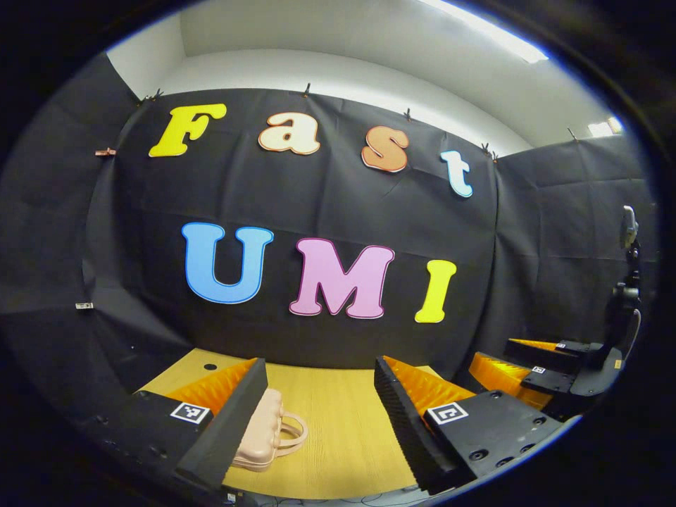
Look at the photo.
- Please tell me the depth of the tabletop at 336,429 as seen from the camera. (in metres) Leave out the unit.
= 0.47
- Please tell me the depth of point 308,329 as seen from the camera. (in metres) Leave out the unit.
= 0.81
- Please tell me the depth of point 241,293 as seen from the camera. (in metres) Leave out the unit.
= 0.74
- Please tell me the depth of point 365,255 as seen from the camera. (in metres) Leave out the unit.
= 0.82
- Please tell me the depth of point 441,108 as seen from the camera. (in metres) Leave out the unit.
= 0.98
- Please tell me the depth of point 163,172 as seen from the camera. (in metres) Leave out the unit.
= 0.66
